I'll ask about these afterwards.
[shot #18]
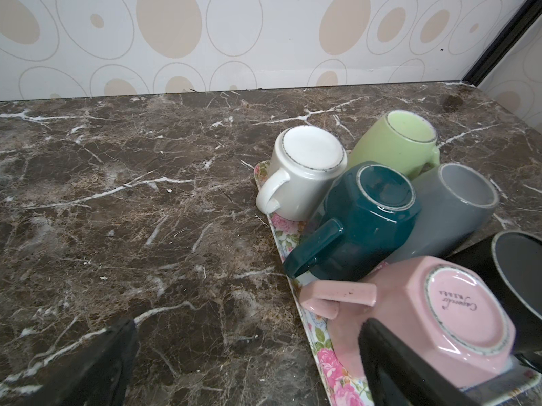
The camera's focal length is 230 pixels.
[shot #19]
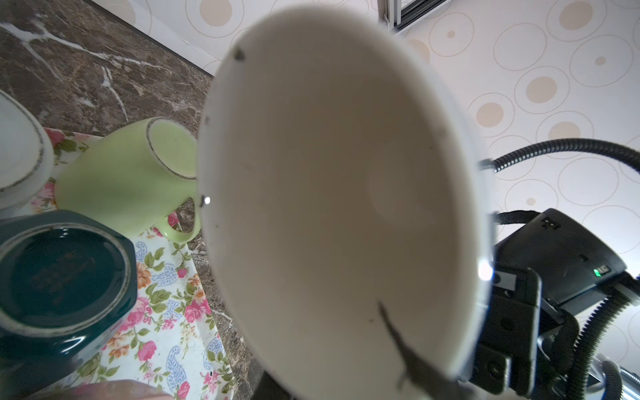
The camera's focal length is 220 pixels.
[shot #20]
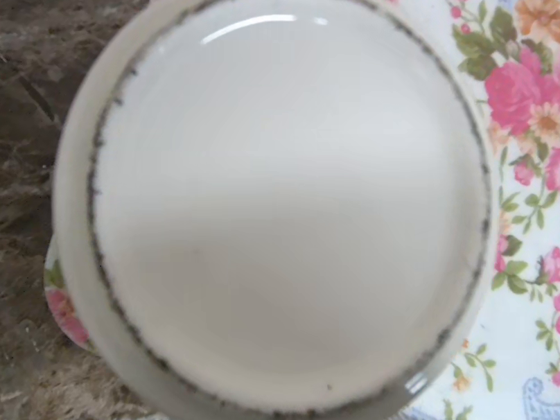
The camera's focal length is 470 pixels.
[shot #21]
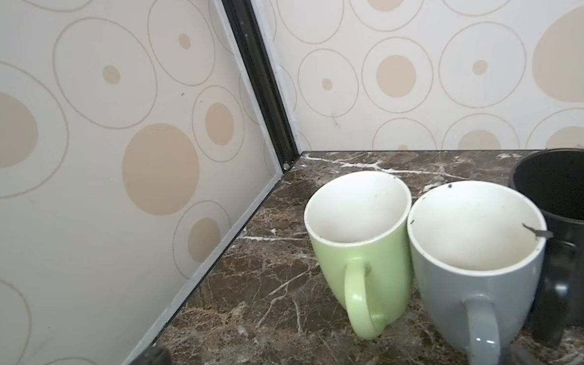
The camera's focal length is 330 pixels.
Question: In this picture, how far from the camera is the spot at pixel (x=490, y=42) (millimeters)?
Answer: 380

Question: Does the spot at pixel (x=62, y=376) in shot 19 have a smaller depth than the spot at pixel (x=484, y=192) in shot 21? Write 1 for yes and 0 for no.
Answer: 1

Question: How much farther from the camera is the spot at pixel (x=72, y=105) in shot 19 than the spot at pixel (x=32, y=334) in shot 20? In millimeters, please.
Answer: 83

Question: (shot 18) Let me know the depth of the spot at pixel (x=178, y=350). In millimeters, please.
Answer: 201

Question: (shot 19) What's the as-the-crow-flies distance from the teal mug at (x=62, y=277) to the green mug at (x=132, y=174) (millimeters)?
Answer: 97

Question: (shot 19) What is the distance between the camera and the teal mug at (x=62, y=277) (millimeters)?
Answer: 99

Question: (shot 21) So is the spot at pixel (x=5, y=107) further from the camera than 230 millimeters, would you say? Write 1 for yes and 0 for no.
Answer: 1

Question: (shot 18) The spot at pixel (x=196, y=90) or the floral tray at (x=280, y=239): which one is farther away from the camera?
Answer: spot at pixel (x=196, y=90)

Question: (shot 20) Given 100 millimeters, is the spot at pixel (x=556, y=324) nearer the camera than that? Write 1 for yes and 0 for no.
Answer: 0

